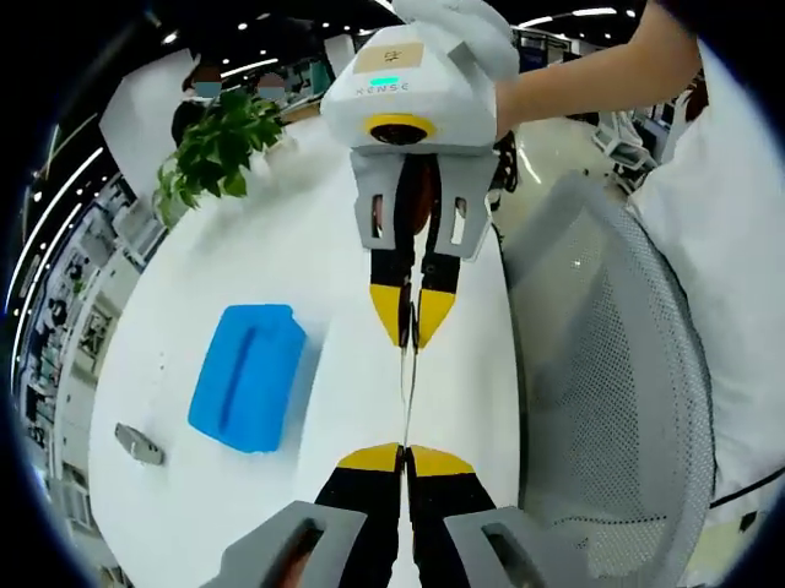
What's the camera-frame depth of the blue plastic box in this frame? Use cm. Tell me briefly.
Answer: 26.8 cm.
